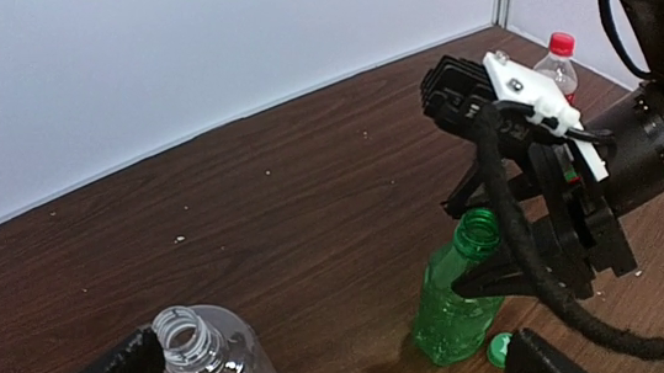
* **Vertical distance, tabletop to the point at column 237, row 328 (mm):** 137
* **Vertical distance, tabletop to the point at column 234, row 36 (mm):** 117
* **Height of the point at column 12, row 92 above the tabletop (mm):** 160
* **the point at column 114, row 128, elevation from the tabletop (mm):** 48
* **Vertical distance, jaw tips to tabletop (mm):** 244
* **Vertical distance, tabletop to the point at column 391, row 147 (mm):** 0
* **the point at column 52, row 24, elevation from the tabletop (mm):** 221
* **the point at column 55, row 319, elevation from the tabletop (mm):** 0
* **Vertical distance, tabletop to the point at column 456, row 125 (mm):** 241
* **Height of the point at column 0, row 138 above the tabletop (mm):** 107
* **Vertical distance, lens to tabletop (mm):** 343
